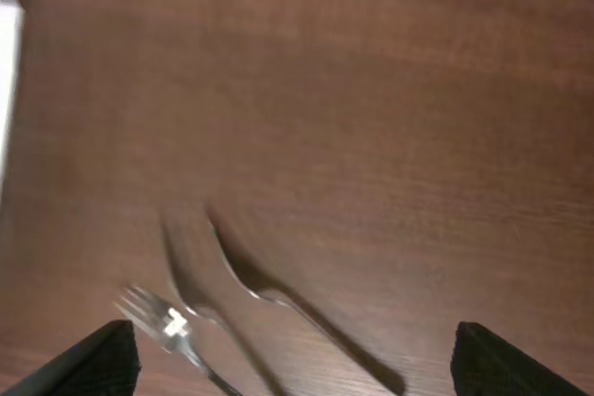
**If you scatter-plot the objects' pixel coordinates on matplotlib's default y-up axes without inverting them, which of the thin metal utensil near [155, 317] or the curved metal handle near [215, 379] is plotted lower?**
the thin metal utensil

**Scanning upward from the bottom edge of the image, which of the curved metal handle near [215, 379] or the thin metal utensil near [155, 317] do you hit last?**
the thin metal utensil

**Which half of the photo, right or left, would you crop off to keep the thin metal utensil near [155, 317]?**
right

